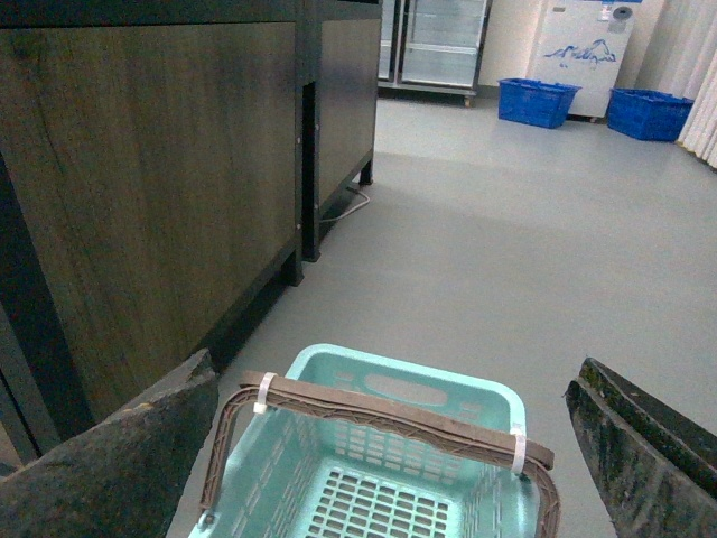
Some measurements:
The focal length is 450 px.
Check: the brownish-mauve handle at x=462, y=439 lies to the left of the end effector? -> No
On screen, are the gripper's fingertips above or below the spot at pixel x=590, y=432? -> The gripper's fingertips appear above the spot at pixel x=590, y=432 in the image.
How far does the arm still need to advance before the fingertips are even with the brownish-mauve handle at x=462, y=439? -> Roughly 16 cm ahead of the tips.
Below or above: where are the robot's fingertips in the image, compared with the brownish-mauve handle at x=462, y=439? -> In the image, the robot's fingertips are above the brownish-mauve handle at x=462, y=439.
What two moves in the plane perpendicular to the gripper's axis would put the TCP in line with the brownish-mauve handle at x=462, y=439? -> Go 7 cm right and 21 cm down.
